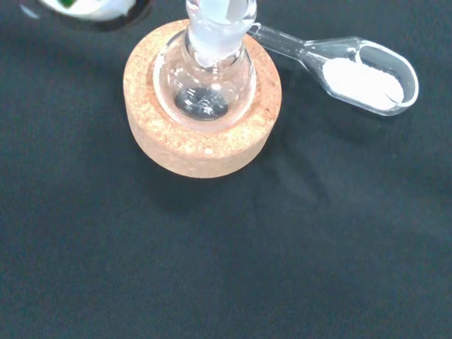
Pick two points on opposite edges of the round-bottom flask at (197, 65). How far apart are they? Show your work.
Physical size ≈ 4.7 cm
Edge pixels: (154, 65), (252, 65)
Size in pixels = 252 − 154 = 98 px
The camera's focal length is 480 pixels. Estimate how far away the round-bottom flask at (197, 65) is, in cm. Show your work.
Distance from the camera = focal length × physical size ÷ size in pixels = 480 × 4.7 ÷ 98 = 23.0 cm
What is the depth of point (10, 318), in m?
0.211
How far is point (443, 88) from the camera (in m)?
0.301
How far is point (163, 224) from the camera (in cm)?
23.8
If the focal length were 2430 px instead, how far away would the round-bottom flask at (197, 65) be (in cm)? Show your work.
Distance from the camera = focal length × physical size ÷ size in pixels = 2430 × 4.7 ÷ 98 = 116.5 cm
